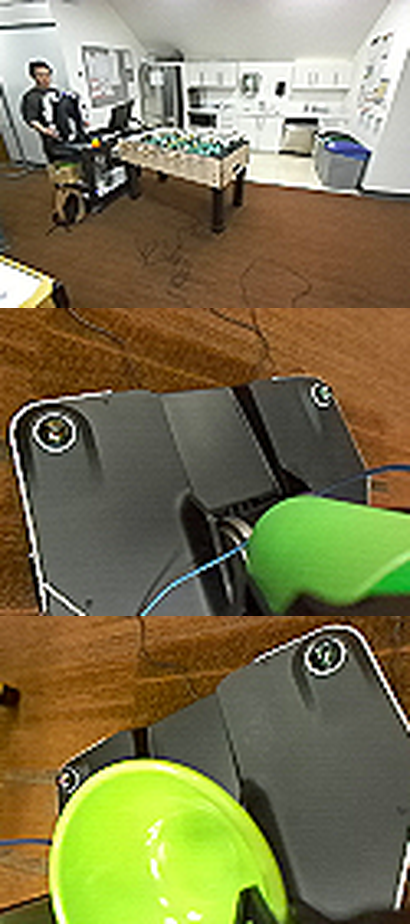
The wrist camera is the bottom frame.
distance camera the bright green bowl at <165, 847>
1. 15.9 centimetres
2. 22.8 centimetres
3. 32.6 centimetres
1
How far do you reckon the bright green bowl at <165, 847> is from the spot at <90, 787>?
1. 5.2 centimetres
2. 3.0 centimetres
1
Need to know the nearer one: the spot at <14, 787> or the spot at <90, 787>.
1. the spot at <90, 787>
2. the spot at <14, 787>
1
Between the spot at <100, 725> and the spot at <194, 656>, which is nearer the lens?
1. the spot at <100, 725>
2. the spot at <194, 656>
2
